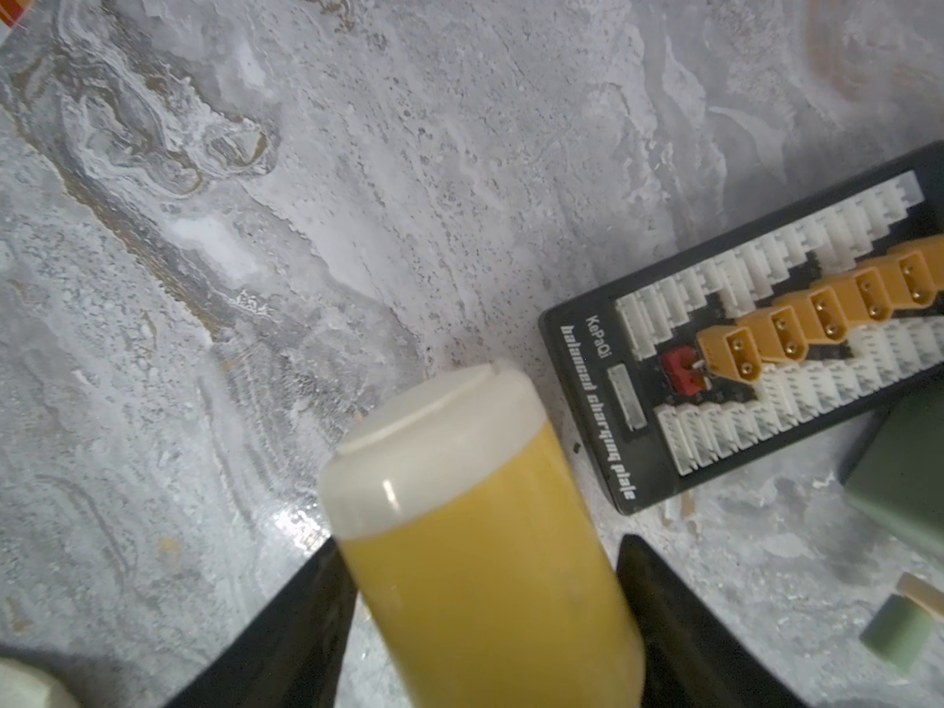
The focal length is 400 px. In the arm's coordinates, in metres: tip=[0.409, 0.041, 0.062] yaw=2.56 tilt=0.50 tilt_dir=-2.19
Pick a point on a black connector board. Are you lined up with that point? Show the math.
Black connector board: at (668, 436)
Where the gripper would land: (486, 558)
Error right in the image ≈ 0.060 m
Error up in the image ≈ 0.022 m
Image right, in the arm's axes = (cos(yaw), sin(yaw)) = (cos(2.56), sin(2.56)) = (-0.836, 0.549)
Image up, in the arm's axes = (-sin(yaw), cos(yaw)) = (-0.549, -0.836)
Move = error right × image right + error up × image up = 0.060 × (-0.836, 0.549) + 0.022 × (-0.549, -0.836) = (-0.062, 0.015) m
New position = tip + move = (0.409, 0.041) + (-0.062, 0.015) = (0.347, 0.056) m
Distance to move = √((-0.062)² + 0.015²) = 0.064 m
Lined up (within 0.02 m)? 0.064 ≥ 0.02, so no
